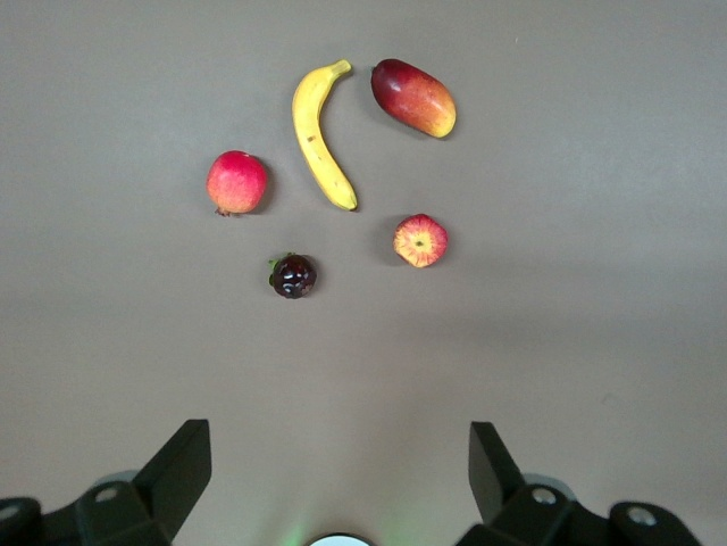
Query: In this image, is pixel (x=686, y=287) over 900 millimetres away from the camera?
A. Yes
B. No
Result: B.
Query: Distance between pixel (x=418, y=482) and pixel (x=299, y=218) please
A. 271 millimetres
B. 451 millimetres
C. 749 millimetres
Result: B.
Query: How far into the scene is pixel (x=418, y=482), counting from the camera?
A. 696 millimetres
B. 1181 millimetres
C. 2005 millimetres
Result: A.
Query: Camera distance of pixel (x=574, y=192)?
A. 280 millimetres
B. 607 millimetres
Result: B.
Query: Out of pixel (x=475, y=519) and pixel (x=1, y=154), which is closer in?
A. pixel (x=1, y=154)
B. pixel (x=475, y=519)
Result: A.
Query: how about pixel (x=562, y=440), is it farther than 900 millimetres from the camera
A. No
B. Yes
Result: A.
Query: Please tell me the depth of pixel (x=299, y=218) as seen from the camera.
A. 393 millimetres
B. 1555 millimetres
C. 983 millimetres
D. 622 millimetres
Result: D.
